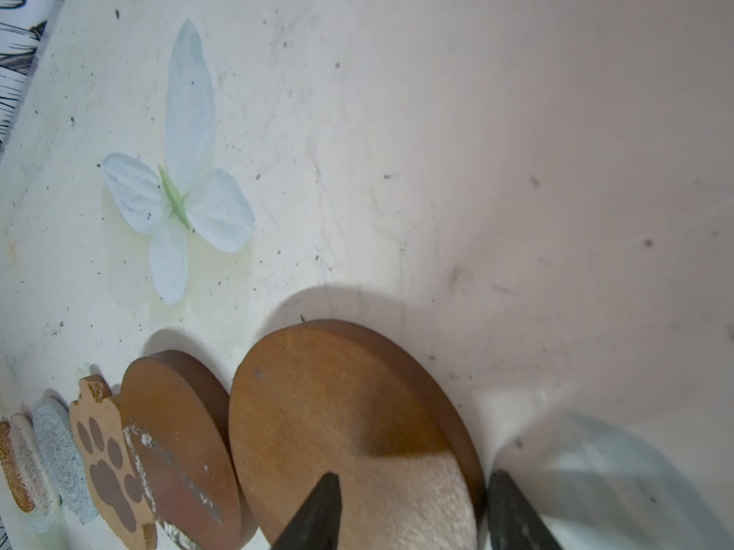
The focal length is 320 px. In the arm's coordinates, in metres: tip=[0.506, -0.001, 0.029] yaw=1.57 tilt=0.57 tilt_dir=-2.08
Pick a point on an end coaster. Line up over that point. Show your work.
End coaster: pixel (351, 425)
Where the gripper would land: (415, 484)
Gap right in the image ≈ -0.023 m
Gap up in the image ≈ 0.012 m
Image right, in the arm's axes = (cos(yaw), sin(yaw)) = (cos(1.57), sin(1.57)) = (0.001, 1.000)
Image up, in the arm's axes = (-sin(yaw), cos(yaw)) = (-1.000, 0.001)
Move = gap right * image right + gap up * image up = -0.023 * (0.001, 1.000) + 0.012 * (-1.000, 0.001) = (-0.012, -0.023) m
New position = tip + move = (0.506, -0.001) + (-0.012, -0.023) = (0.494, -0.024) m
Length of the move = sqrt((-0.012)^2 + (-0.023)^2) = 0.026 m
Lined up already (within 0.02 m)? 0.026 >= 0.02, so no
